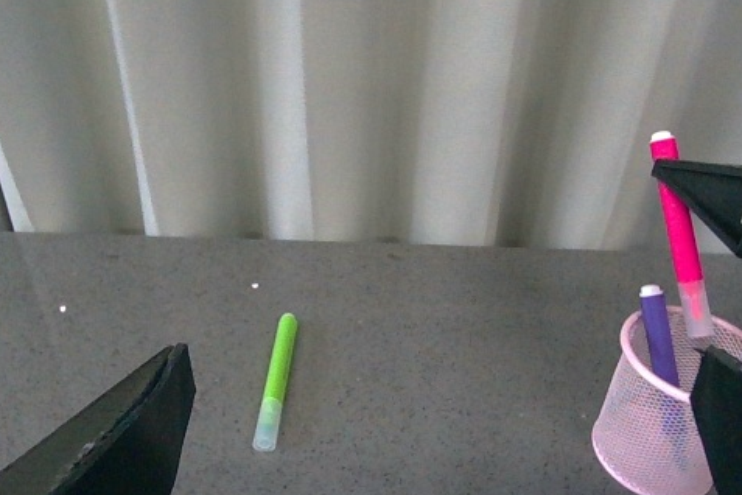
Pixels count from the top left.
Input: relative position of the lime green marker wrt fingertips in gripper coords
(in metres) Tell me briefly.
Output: Should be 0.087 m left, 0.256 m down and 0.233 m forward.
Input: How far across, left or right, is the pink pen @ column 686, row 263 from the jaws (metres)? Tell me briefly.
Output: Close to 0.165 m right.
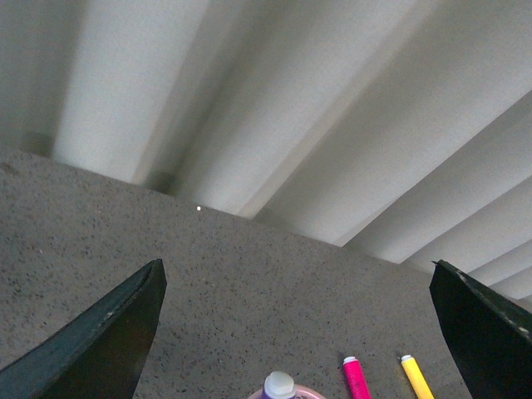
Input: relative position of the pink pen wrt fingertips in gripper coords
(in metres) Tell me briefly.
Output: Should be 0.077 m right, 0.235 m down and 0.127 m forward.
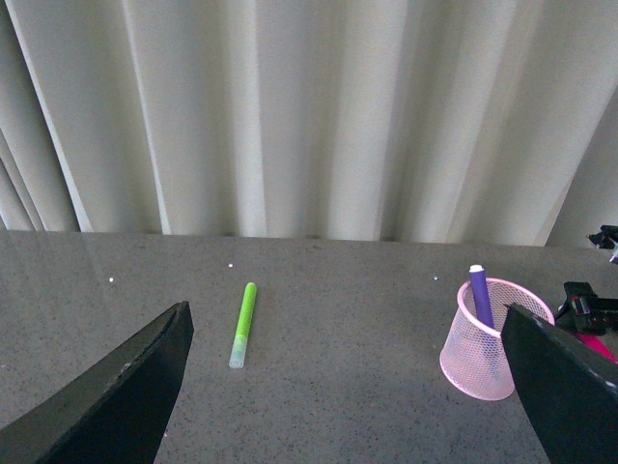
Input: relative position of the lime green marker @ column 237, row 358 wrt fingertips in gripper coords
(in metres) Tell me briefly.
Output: Should be 0.087 m left, 0.257 m down and 0.223 m forward.
